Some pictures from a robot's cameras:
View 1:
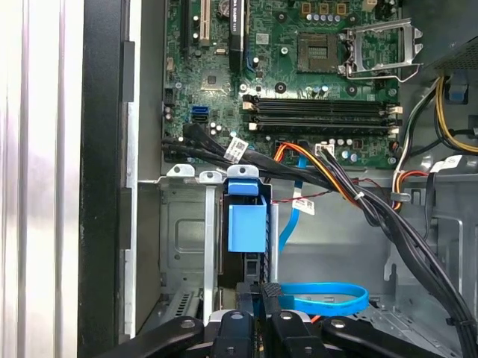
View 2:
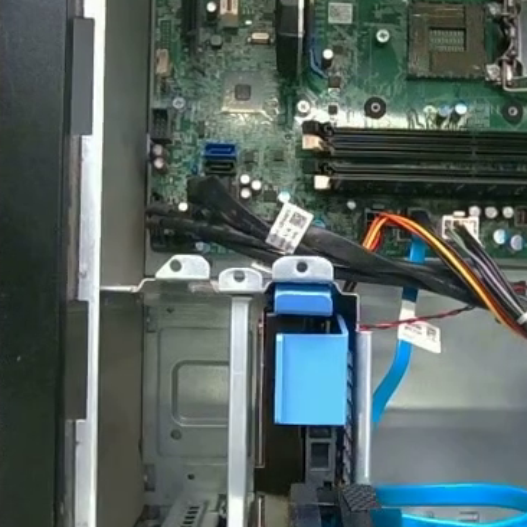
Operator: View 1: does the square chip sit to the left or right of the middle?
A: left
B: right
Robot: B
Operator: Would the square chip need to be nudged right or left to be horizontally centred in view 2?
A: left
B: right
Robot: A
